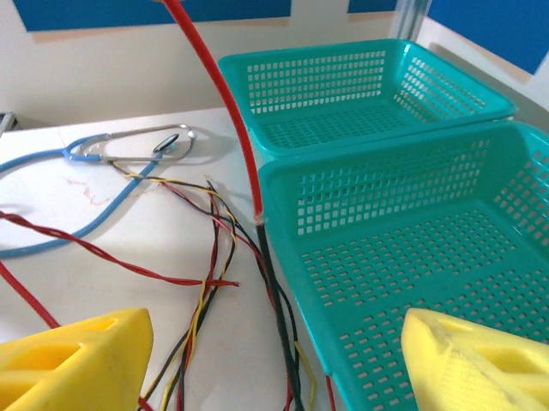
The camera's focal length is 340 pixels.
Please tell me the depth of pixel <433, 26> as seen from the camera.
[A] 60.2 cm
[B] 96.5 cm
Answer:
A
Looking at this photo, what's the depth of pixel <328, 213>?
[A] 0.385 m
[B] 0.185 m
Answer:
A
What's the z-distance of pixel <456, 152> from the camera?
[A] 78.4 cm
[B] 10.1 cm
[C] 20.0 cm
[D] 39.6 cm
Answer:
D
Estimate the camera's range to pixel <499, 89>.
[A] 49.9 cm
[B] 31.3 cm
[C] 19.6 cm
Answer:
A
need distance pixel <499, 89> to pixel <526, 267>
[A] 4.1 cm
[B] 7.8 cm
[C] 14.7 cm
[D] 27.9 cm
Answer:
D
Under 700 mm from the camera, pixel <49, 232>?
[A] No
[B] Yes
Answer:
B
